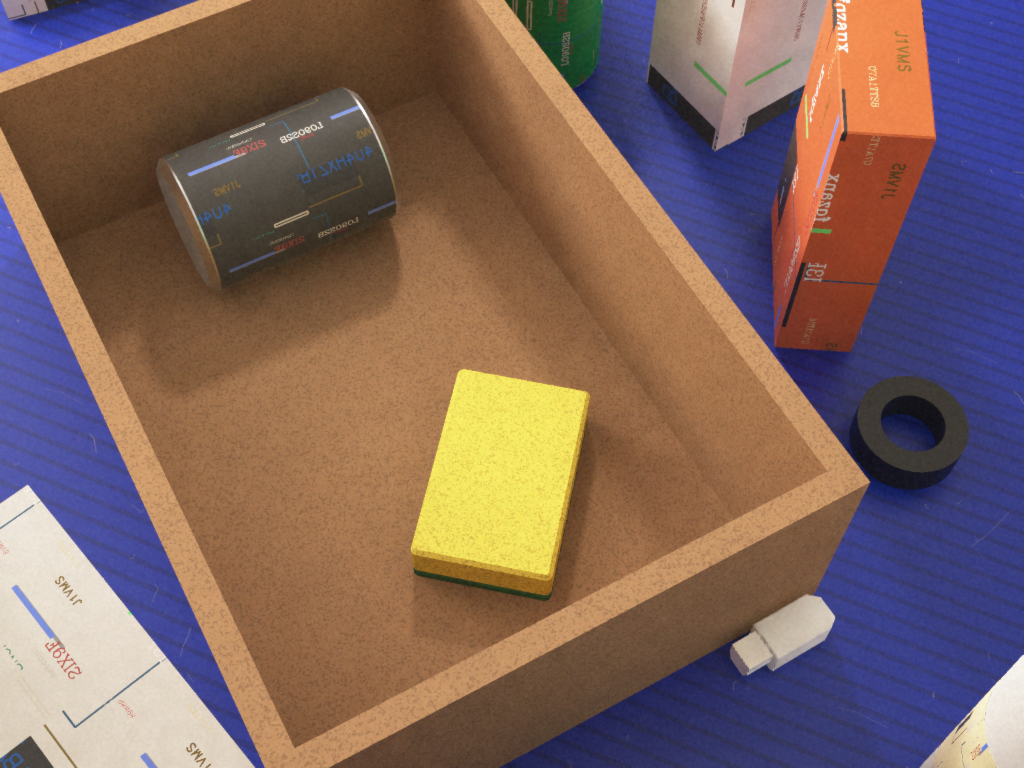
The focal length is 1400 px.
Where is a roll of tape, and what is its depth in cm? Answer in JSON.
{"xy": [921, 407], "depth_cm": 70.8}
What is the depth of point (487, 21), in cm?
70.0
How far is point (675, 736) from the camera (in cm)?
63.2
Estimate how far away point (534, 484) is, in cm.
66.2
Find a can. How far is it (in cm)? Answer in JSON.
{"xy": [280, 187], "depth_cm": 70.4}
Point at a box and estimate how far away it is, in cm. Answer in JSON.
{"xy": [850, 169], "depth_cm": 61.3}
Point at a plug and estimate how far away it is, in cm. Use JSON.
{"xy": [783, 635], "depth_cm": 63.8}
